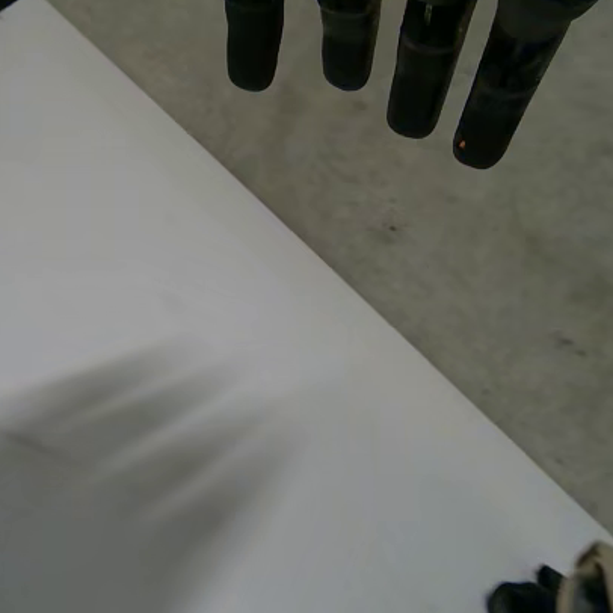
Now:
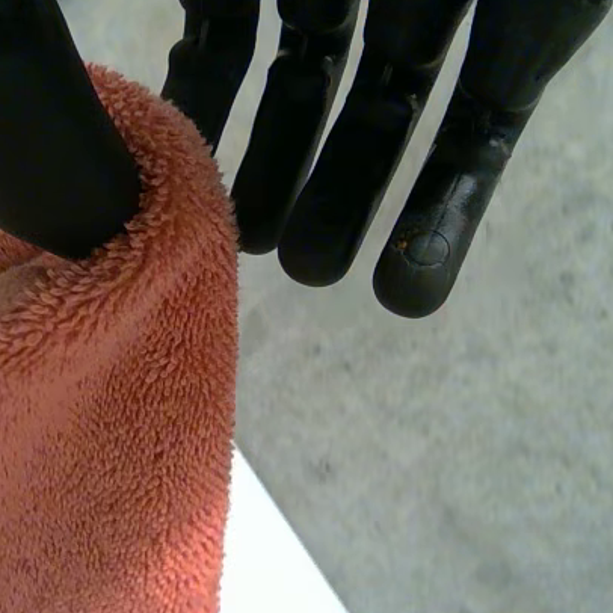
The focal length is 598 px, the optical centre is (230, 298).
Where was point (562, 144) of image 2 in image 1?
out of view
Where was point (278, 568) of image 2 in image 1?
[360, 323]
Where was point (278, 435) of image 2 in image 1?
[335, 208]
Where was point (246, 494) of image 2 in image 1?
[313, 265]
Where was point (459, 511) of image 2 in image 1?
[543, 234]
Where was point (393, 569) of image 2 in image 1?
[479, 314]
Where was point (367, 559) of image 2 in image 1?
[450, 310]
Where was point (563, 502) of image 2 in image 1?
out of view
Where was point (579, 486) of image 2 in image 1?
out of view
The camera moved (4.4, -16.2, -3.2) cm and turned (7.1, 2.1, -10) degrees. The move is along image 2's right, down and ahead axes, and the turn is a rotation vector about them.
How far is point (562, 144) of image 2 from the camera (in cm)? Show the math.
In image 1: out of view, so can't triangulate
Depth by eye ~ 60.5 cm
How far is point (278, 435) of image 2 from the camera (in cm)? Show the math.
In image 1: (335, 208)
Lens distortion: small
Corrected for the turn = (335, 208) rotated by (-7.1, -2.1, 10) degrees = (319, 300)
Parallax in y = 300 - 435 = -135 px
Pixels from centre = 300 - 298 = 2 px
Depth = (focal length * move down - pixels from centre * move ahead) / parallax = (598 * (-16.2) - 2 * (-3.2)) / (-135) = (-9687.6 - (-6.4)) / (-135) = -9681.2 / (-135) = 71.7 cm
